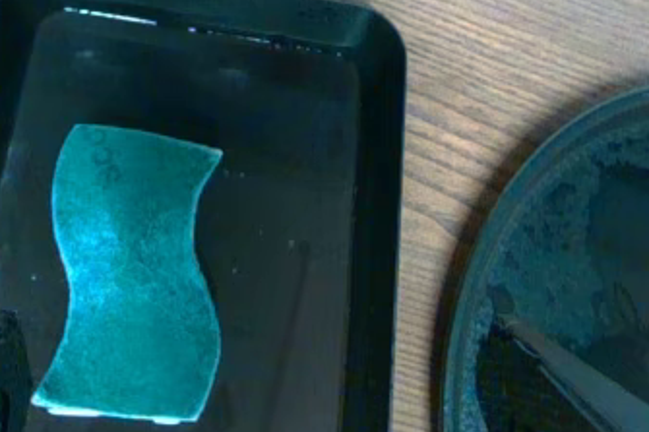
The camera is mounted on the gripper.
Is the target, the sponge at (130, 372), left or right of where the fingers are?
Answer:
I'm going with left.
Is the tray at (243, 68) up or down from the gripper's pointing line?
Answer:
Move down.
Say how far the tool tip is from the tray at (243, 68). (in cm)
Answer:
Close to 23.6 cm.
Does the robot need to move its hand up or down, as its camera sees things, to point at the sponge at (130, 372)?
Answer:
Direction: down.
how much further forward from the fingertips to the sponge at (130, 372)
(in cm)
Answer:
Estimated 10.8 cm.
